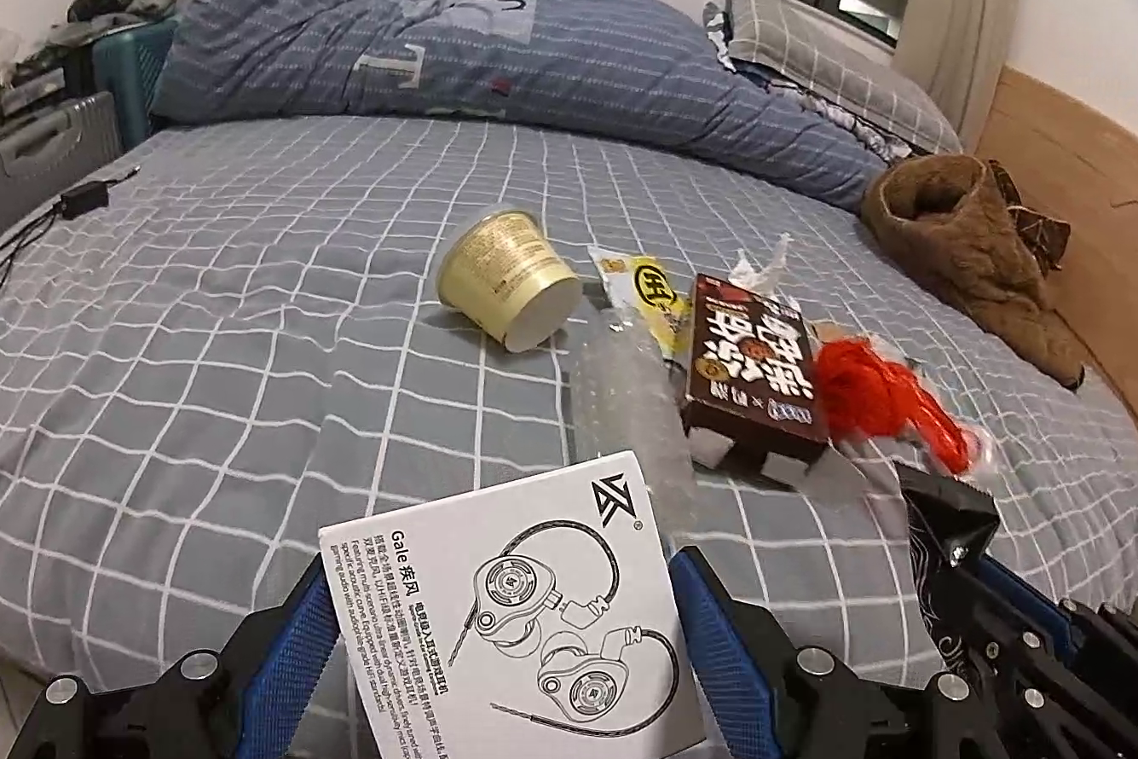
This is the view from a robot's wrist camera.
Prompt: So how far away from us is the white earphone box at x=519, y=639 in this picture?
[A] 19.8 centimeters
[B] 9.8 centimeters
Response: B

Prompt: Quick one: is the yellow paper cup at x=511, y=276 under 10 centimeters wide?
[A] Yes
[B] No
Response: A

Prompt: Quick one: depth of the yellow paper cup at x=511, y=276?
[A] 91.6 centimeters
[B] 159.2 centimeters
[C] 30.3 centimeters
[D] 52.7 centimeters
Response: C

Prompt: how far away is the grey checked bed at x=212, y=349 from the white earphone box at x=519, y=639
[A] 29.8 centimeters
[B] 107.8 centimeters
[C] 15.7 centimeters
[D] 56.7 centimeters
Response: A

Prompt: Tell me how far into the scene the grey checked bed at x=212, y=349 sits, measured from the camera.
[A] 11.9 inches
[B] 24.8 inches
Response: A

